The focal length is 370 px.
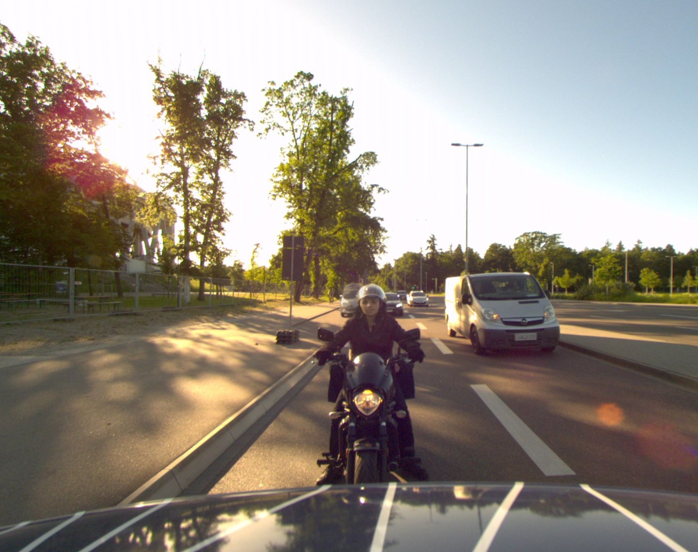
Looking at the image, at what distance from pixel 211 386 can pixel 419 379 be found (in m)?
4.59

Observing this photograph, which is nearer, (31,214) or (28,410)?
(28,410)

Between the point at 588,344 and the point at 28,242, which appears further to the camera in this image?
the point at 28,242

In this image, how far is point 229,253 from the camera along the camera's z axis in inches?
1262

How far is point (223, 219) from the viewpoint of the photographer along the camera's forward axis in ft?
101

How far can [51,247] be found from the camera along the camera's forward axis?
30245 mm

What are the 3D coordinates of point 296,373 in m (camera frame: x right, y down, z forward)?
(-0.94, 1.87, 7.20)

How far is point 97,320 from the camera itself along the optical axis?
17.0 metres

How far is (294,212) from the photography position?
3897cm

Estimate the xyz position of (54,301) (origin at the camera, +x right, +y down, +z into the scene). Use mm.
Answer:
(-16870, 1590, 24119)

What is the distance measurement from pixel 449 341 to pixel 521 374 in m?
4.80

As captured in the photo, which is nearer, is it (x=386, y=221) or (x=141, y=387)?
(x=141, y=387)

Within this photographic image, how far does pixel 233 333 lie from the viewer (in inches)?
530

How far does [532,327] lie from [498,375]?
166cm

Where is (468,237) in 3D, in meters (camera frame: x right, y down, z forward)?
(9.07, -2.81, 27.00)

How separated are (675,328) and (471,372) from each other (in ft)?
36.6

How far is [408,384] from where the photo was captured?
8.81 feet

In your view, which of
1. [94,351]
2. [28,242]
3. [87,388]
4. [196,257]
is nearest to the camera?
[87,388]

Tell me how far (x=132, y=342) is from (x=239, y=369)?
5.51 m

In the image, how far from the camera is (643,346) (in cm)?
826

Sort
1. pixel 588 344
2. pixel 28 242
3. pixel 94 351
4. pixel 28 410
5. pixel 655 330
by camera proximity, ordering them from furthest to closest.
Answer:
pixel 28 242 → pixel 655 330 → pixel 94 351 → pixel 588 344 → pixel 28 410

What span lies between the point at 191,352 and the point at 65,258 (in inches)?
1089

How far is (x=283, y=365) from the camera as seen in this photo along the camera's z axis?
26.3 ft
